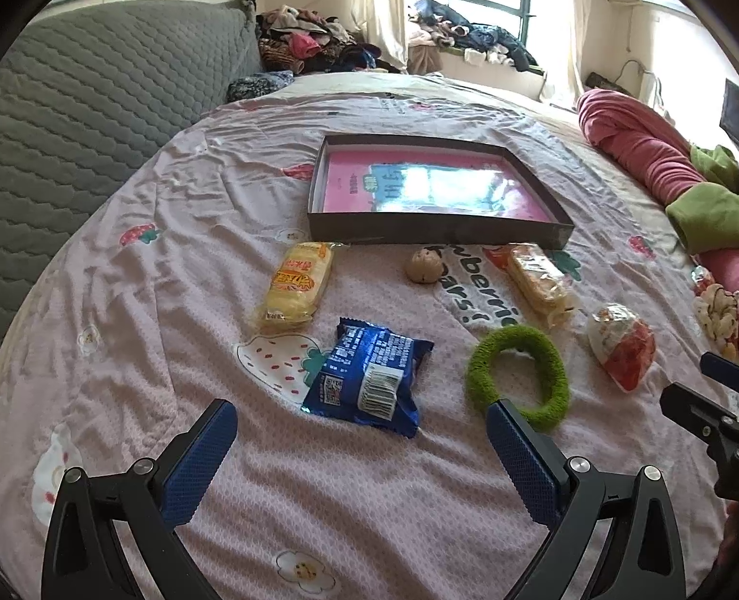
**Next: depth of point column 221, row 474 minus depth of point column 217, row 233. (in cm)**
-15.7 cm

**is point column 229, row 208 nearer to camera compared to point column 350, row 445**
no

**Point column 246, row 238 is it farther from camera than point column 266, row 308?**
yes

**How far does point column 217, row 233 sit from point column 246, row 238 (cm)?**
4.4 cm

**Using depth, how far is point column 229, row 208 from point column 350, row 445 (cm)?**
30.8 cm

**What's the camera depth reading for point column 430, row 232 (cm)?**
28.9 cm

